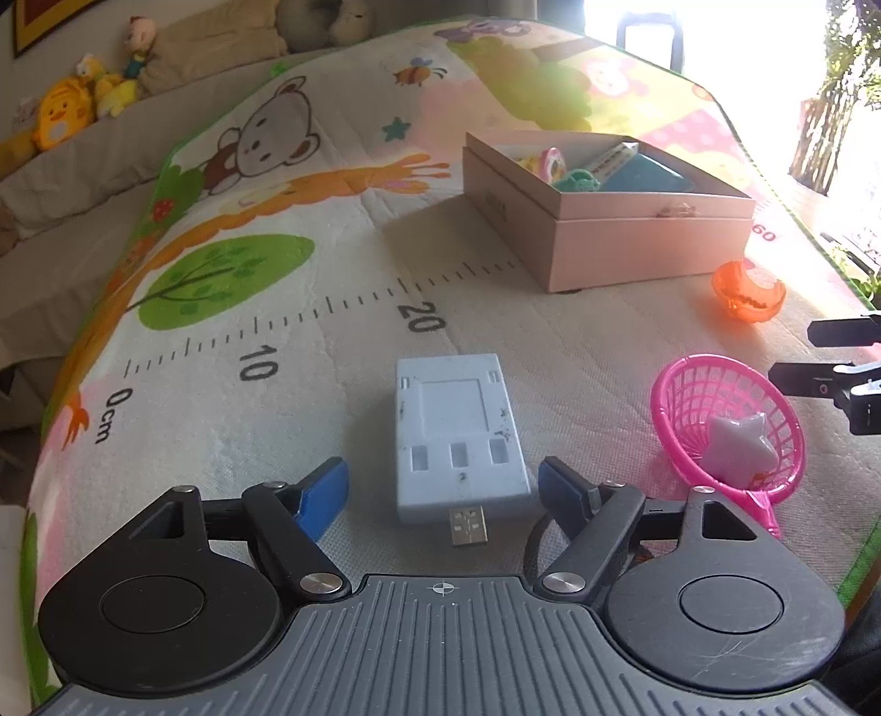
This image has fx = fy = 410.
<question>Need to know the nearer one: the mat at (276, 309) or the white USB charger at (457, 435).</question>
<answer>Pretty sure it's the white USB charger.</answer>
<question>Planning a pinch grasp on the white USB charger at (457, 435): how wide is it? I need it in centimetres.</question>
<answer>Around 4.5 centimetres, I'd say.</answer>
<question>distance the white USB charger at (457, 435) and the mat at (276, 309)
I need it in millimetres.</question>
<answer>They're about 174 millimetres apart.</answer>
